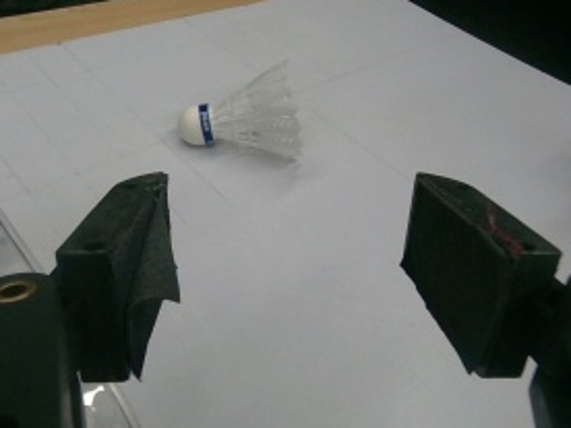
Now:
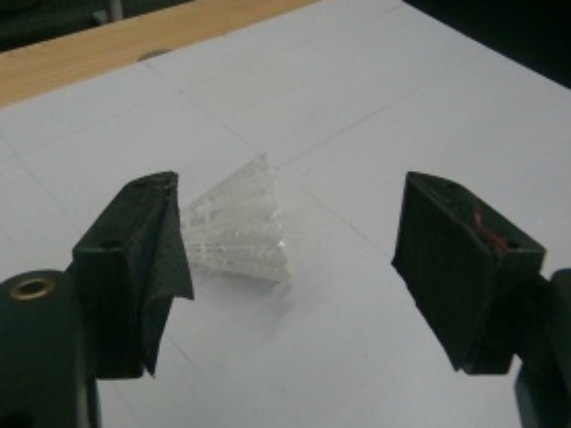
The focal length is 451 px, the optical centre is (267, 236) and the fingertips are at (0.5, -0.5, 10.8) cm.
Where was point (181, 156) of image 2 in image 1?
[214, 81]
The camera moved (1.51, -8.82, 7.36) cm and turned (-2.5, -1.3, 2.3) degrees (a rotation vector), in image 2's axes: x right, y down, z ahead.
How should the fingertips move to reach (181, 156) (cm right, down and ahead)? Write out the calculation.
Same point in image 1: (214, 81)
Lens distortion: small
Without the rotation = (214, 81) rotated by (2.5, 1.3, -2.3) degrees = (217, 61)
Disparity in y = 61 - 156 = -95 px
Pixels from centre = 61 - 236 = -175 px
Depth = (focal length · move down - pixels from centre · move ahead) / disparity = (451 · (-8.82) - (-175) · 7.36) / (-95) = (-3977.82 - (-1288)) / (-95) = -2689.82 / (-95) = 28.3 cm
Right of the camera = (x - centre x) · depth / focal length = (181 - 267) · 28.3 / 451 = -5.4 cm
Down from the camera = (y - centre y) · depth / focal length = (156 - 236) · 28.3 / 451 = -5.0 cm
Offset = (right, down, depth) - fingertips = (-5.4, -5.0, 28.3) - (0.5, -0.5, 10.8) = (-5.9, -4.5, 17.5) cm
Would the fingertips close on that exact spot? no
